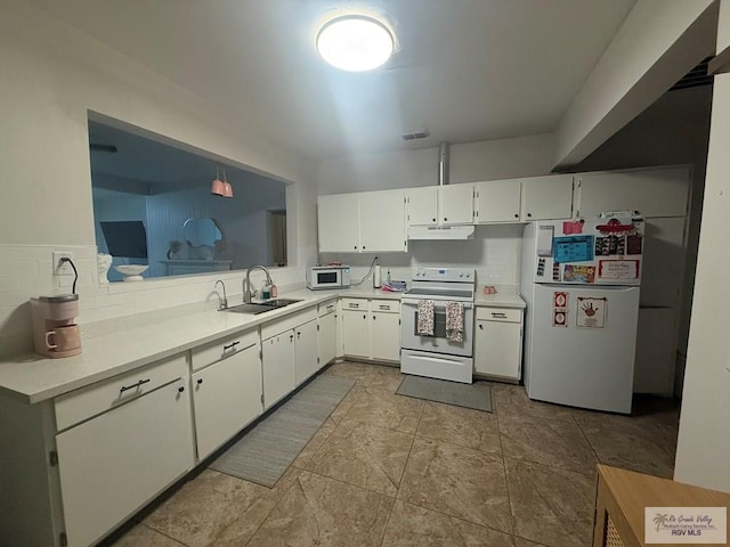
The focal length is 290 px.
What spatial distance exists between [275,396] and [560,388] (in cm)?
245

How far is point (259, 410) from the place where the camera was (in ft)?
7.52

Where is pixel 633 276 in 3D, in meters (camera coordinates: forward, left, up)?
(2.32, -2.11, -0.02)

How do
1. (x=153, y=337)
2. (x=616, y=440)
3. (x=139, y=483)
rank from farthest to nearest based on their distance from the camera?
(x=616, y=440) → (x=153, y=337) → (x=139, y=483)

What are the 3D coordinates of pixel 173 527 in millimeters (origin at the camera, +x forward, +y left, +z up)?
(1510, 979, -1300)

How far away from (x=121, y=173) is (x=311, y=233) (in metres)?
3.67

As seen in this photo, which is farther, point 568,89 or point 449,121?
point 449,121

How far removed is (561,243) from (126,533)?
3.39 meters

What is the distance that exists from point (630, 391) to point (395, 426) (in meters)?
1.94

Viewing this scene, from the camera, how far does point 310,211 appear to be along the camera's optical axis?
404 cm

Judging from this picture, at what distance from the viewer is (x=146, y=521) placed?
154 cm

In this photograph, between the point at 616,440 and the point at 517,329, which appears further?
the point at 517,329

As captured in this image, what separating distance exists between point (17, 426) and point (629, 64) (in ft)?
11.0

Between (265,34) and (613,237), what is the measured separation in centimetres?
284

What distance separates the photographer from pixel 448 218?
3.29 m

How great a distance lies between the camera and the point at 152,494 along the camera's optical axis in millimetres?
1534

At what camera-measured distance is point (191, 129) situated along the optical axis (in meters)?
2.30

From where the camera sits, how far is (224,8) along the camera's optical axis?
1503mm

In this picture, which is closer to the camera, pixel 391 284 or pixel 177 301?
pixel 177 301

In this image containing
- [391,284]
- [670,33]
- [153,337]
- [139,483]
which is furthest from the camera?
[391,284]

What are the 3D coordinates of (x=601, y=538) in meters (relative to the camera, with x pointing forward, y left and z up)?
(0.77, -0.62, -0.69)

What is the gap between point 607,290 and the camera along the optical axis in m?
2.38

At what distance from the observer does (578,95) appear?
233 cm
